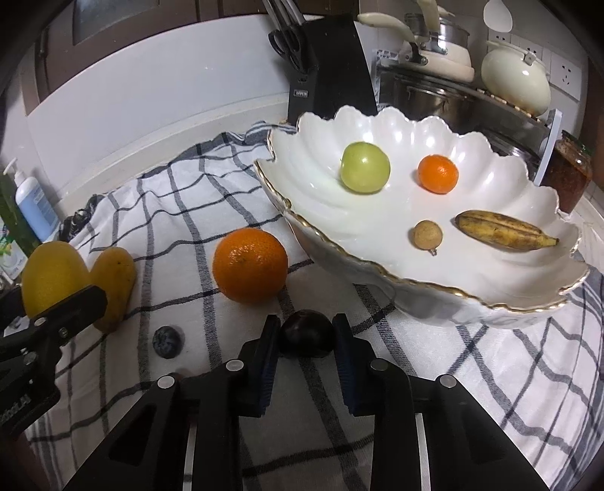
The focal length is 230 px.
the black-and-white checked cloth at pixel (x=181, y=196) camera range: 0.244 metres.
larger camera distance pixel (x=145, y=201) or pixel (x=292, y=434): Pixel (x=145, y=201).
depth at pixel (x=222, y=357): 0.124 metres.
